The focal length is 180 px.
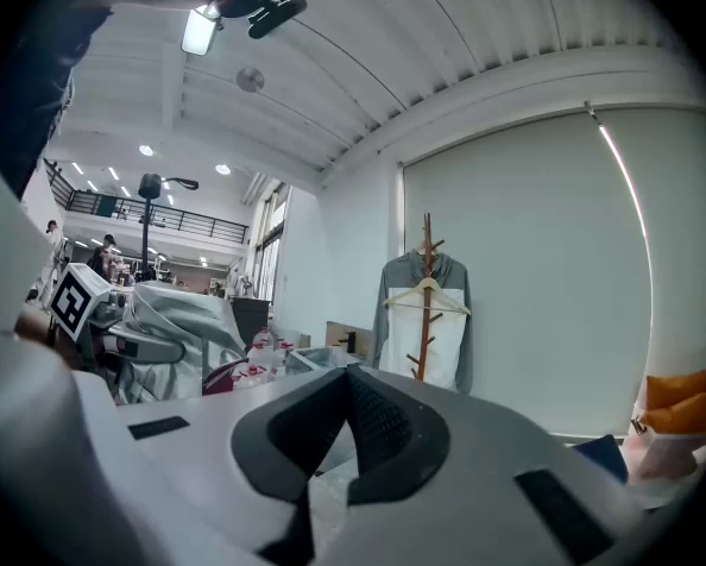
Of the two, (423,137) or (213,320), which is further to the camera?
(423,137)

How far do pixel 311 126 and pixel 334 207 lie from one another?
0.948 metres

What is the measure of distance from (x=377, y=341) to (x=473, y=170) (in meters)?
1.422

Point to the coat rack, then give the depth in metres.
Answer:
(427, 328), 0.868 metres

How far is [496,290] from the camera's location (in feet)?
3.151

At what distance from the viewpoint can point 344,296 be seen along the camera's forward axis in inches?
67.32

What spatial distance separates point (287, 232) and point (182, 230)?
5094mm

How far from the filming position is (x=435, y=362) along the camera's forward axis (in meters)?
0.863

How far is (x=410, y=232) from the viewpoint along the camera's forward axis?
58.04 inches

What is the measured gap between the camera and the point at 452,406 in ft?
0.213

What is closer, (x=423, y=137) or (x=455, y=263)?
(x=455, y=263)

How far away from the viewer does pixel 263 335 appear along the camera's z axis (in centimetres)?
186.5

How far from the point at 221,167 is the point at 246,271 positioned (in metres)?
3.346

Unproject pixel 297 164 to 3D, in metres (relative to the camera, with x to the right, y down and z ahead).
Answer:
(-0.719, -1.553, 2.036)

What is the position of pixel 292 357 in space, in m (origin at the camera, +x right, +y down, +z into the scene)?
(-0.425, 0.534, 1.203)

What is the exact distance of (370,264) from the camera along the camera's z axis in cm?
151.9

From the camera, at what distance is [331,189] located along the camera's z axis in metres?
2.163

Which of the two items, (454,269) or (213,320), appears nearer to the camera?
(213,320)
